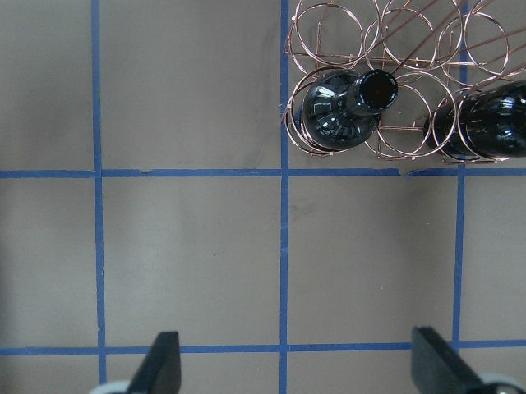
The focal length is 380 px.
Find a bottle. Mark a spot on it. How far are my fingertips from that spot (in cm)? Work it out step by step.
Where the fingertips would meet: at (293, 337), depth ~ 16.0 cm
Bottle: at (343, 104), depth ~ 29.5 cm
Forward = object depth - fingertip depth = 29.5 - 16.0 = 13.5 cm
Right of the fingertips ~ 4.8 cm
Down from the fingertips ~ -13.0 cm
Total distance = sqrt(forward**2 + right**2 + down**2) = sqrt(13.5**2 + 4.8**2 + (-13.0)**2) = 19.3 cm
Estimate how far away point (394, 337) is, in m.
0.523
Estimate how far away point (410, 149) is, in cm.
50.8
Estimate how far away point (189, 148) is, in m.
0.498
